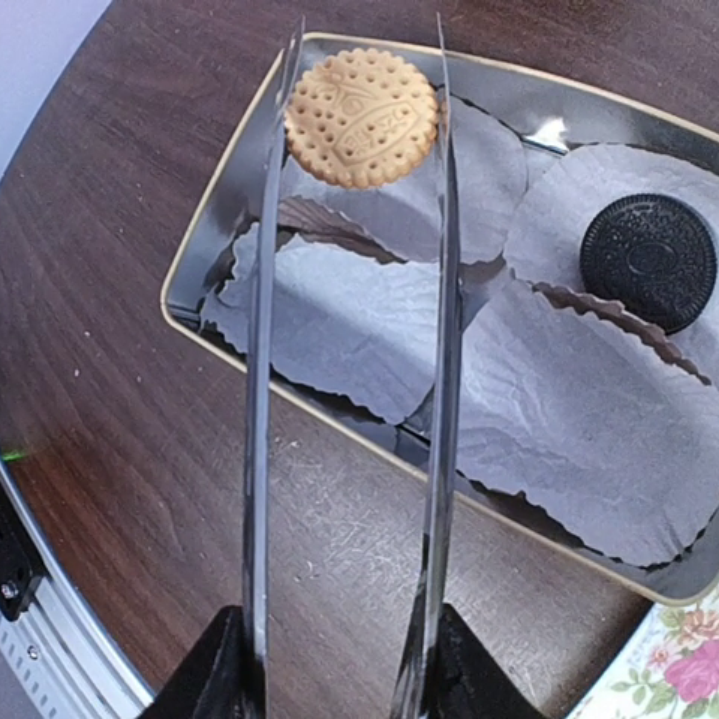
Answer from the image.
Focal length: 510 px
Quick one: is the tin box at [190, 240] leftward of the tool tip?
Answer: Yes
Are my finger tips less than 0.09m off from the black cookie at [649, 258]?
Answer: No
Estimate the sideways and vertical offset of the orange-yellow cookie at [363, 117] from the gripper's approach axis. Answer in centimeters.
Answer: The gripper should go 0.8cm to the right and 9.6cm up.
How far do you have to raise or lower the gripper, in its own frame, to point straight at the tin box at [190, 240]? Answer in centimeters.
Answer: The gripper's vertical error to the tin box at [190, 240], expressed in its own frame, is 5.6cm up.
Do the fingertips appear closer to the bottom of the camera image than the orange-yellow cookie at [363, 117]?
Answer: Yes.
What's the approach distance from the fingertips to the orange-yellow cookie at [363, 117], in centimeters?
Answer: Around 9.6cm to go.
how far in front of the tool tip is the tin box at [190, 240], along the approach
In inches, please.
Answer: 4.2in more.
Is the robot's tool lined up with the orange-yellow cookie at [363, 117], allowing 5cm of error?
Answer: No
